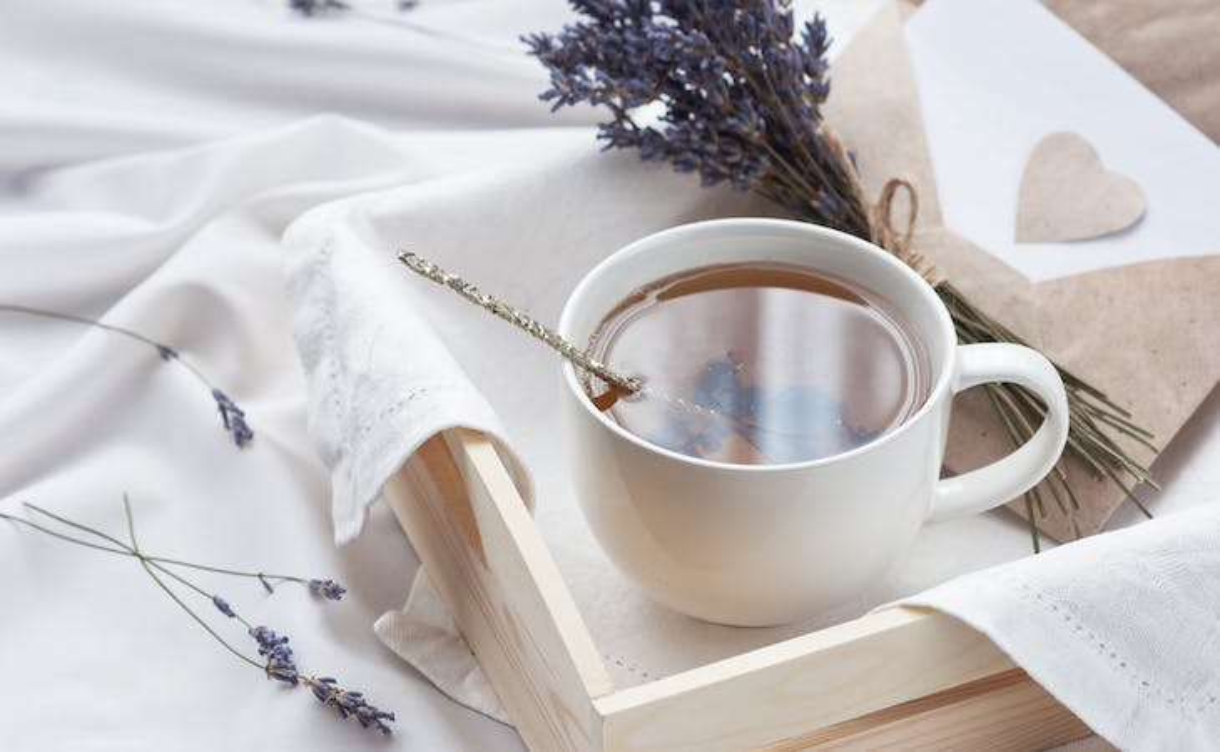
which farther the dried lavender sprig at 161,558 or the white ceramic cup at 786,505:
the dried lavender sprig
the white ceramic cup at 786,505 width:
11.5 cm
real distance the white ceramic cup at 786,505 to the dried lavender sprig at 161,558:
21.5 cm
